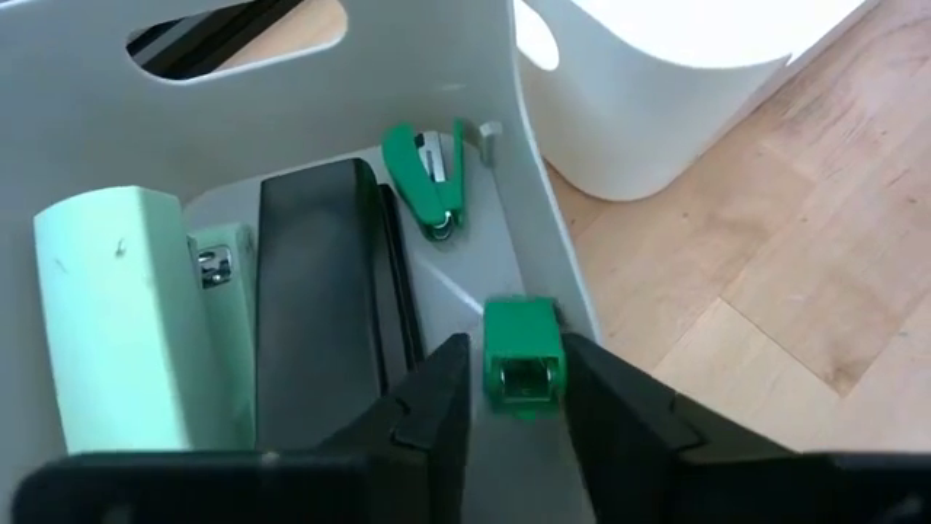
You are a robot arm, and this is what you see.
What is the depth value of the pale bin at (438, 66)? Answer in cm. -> 14.0cm
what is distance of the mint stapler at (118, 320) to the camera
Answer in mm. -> 105mm
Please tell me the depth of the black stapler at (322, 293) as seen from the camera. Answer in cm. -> 11.2cm
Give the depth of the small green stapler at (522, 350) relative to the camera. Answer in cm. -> 9.9cm
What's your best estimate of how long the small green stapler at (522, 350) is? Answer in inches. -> 1.1in
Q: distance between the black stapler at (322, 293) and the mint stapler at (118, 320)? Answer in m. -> 0.045m
